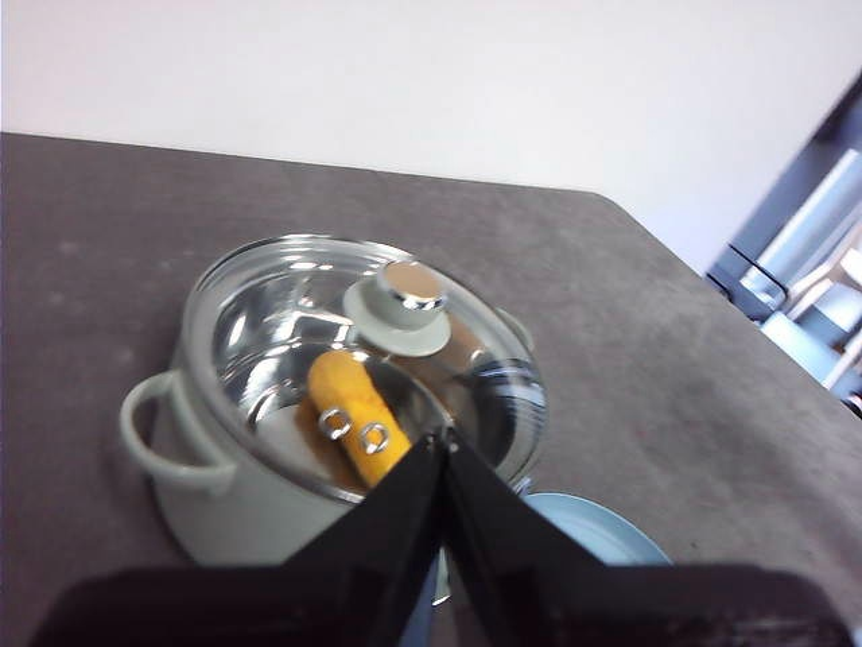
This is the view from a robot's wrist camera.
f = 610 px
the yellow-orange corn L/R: Left.
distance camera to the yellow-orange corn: 42.3 centimeters.
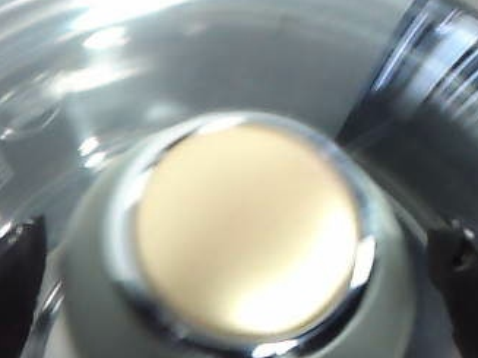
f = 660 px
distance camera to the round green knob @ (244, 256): 11.1 centimeters.
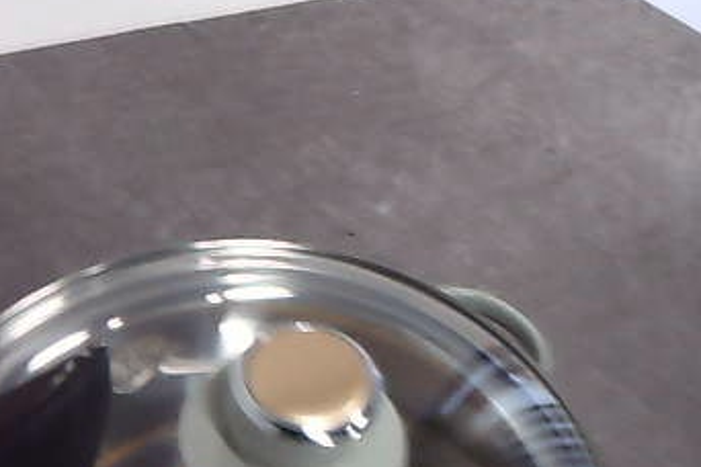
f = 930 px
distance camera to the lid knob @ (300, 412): 27.0 centimeters.
